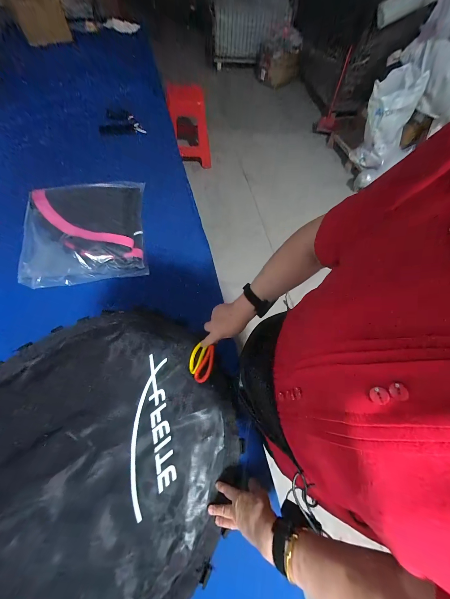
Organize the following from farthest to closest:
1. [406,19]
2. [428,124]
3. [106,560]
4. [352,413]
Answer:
[428,124]
[406,19]
[106,560]
[352,413]

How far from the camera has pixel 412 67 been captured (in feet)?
3.847

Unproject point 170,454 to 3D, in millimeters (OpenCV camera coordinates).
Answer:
(-139, 399, 591)

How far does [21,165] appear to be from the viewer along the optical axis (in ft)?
2.731

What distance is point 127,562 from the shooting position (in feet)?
1.645

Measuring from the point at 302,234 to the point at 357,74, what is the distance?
192.4 cm

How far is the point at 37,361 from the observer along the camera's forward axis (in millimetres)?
697

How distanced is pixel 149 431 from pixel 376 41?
6.853 feet

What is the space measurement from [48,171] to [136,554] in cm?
120.6

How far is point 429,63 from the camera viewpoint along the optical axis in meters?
1.127

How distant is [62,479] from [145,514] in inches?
8.76

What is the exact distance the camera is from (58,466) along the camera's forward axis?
578mm

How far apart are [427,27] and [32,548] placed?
216.2 centimetres

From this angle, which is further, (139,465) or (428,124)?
(428,124)

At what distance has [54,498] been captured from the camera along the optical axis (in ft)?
1.782

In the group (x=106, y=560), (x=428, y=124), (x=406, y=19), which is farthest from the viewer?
(x=428, y=124)

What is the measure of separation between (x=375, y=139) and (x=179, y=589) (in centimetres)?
252.9

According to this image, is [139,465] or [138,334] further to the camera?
[138,334]

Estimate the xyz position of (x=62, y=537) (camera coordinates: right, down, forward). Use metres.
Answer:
(-0.363, 0.532, 0.512)

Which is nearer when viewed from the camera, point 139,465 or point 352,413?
point 352,413

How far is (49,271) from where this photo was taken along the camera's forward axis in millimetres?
813

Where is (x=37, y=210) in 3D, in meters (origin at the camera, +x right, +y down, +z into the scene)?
(-0.739, -0.349, 0.904)

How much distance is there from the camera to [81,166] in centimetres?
87.9
